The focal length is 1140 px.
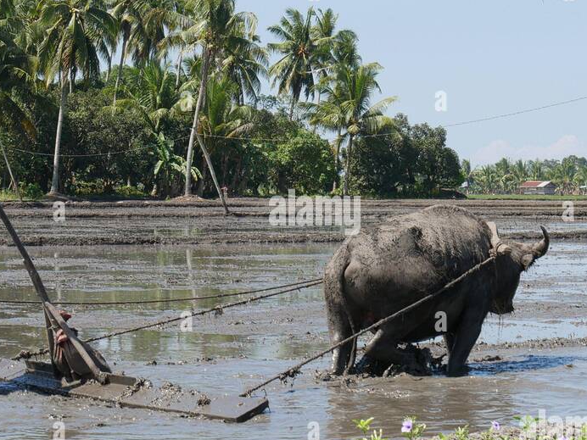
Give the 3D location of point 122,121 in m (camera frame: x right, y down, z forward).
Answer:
(-8.14, -4.68, 54.72)

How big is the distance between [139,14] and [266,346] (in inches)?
2118

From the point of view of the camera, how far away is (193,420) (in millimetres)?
7698

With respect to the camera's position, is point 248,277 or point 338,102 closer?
point 248,277

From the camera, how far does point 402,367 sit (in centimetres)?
1001

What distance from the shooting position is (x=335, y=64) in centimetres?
6724

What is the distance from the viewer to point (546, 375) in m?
10.2

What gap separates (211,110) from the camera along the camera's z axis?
5440cm

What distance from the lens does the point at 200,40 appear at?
51861mm

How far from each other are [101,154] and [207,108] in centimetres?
553

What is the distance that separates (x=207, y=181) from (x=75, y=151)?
6.91 m

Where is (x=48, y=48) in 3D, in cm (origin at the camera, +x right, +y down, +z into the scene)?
(-1086, -760, 5116)

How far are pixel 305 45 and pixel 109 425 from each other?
64.5m

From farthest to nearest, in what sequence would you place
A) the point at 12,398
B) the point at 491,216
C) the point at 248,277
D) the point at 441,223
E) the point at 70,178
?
the point at 70,178
the point at 491,216
the point at 248,277
the point at 441,223
the point at 12,398

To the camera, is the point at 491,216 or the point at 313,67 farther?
the point at 313,67

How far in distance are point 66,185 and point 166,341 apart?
44943 millimetres

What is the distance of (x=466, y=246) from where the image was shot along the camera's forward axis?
10.2 m

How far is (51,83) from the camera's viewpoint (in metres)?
53.0

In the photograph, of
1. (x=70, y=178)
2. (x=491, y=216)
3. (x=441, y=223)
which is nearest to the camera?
(x=441, y=223)

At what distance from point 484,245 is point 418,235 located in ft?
2.89

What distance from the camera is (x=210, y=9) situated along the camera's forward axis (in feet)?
170

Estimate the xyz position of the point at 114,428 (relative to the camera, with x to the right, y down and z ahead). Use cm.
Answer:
(-117, 137, 746)

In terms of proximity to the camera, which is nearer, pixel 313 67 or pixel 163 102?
pixel 163 102
